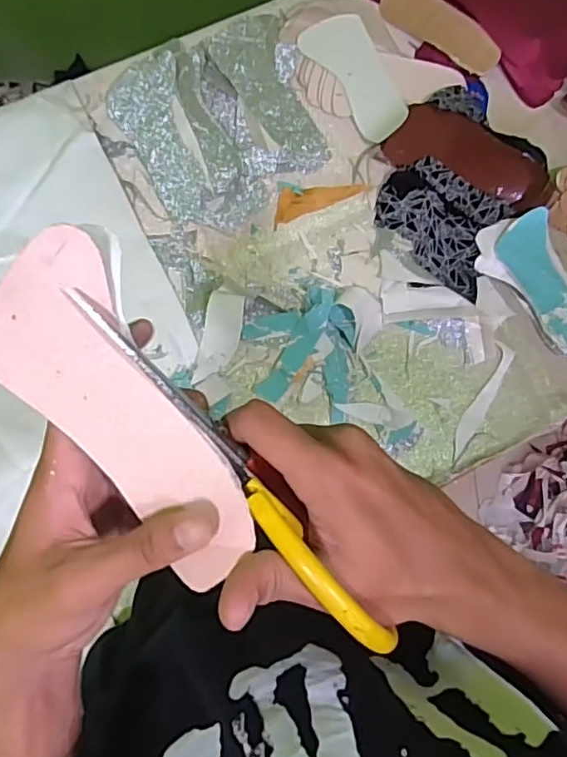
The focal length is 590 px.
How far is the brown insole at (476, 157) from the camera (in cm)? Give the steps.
Edge pixels: (390, 136), (551, 193)
Real size: about 20.1 cm
Size in the image = sqrt((551 - 390)^2 + (193 - 136)^2) = 171 px
Depth = focal length * real size / size in the image = 590 * 20.1 / 171 = 69.4 cm
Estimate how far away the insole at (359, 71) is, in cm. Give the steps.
Edge pixels: (320, 21), (398, 129)
Real size: about 15.5 cm
Size in the image = sqrt((398 - 320)^2 + (129 - 21)^2) = 133 px
Depth = focal length * real size / size in the image = 590 * 15.5 / 133 = 68.8 cm
